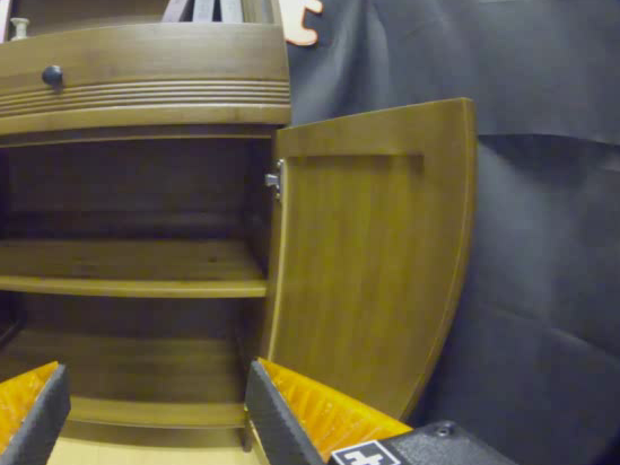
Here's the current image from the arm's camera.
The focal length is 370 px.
1. If you stretched a string from point (87, 45) straight to point (133, 240), how long would it be, in centimetres?
I'd say 43.3 centimetres.
2. Point (133, 240) is how far from the camera, in centimetres?
Estimated at 63.1 centimetres.
3. At what distance from the camera does point (159, 76) appear, in centimetres?
The camera is 35.6 centimetres from point (159, 76).
